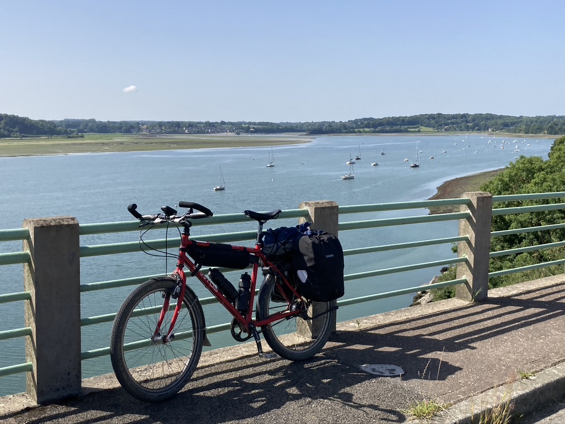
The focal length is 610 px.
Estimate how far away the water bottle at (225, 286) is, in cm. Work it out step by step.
Opposite edges: (209, 269), (236, 299)
Real size: about 31.3 cm
Apparent size = sqrt((236 - 209)^2 + (299 - 269)^2) = 40 px
Depth = focal length * real size / apparent size = 610 * 31.3 / 40 = 477.3 cm
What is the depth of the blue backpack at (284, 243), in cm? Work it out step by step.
Opposite edges: (262, 234), (302, 234)
Real size: about 32.6 cm
Apparent size = 302 - 262 = 40 px
Depth = focal length * real size / apparent size = 610 * 32.6 / 40 = 497.1 cm
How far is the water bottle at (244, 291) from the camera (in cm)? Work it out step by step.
Opposite edges: (246, 272), (241, 314)
Real size: about 33.6 cm
Apparent size = sqrt((246 - 241)^2 + (314 - 272)^2) = 42 px
Depth = focal length * real size / apparent size = 610 * 33.6 / 42 = 488.0 cm
